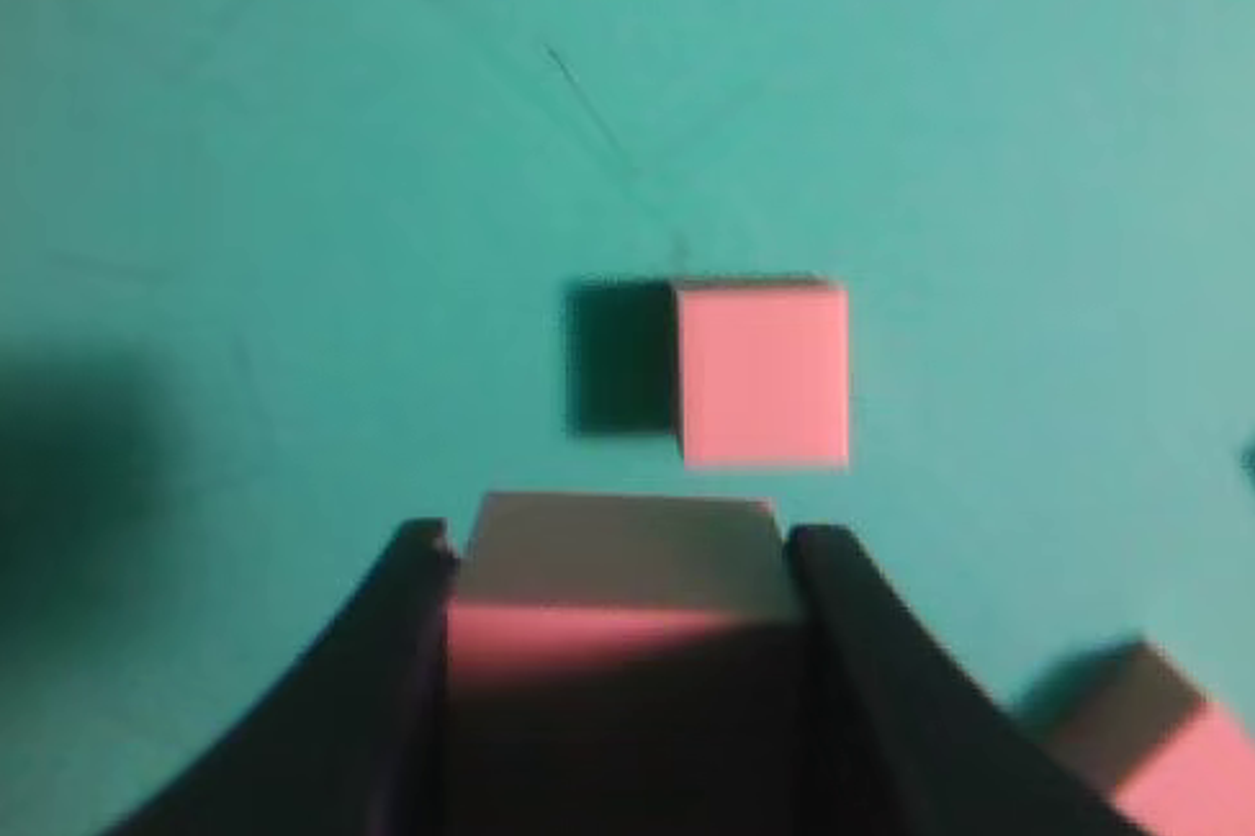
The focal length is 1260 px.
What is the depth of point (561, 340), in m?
0.258
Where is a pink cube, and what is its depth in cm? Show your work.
Location: (762, 343)
Edge pixels: (762, 281), (762, 464)
Size in the image = 464 − 281 = 183 px
Real size ≈ 3.3 cm
Depth = focal length × real size / size in the image = 1260 × 3.3 / 183 = 22.7 cm
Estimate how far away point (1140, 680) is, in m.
0.257
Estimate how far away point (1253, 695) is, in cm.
26.9
